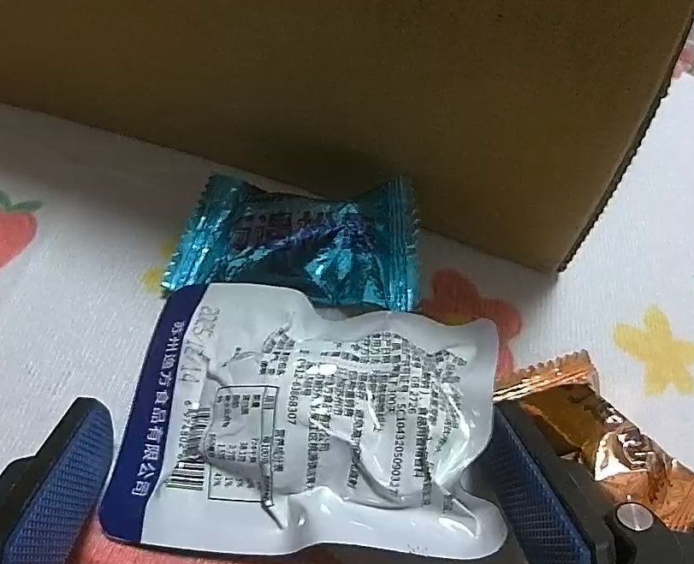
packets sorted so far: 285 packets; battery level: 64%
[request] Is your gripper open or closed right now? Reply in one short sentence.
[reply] My gripper is open, with its two fingers spread wide apart.
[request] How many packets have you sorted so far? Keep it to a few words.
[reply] 285 packets
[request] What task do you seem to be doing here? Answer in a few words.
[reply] Picking up small wrapped snacks
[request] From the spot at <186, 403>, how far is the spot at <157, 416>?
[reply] 0.008 meters
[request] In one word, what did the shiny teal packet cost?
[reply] Unknown
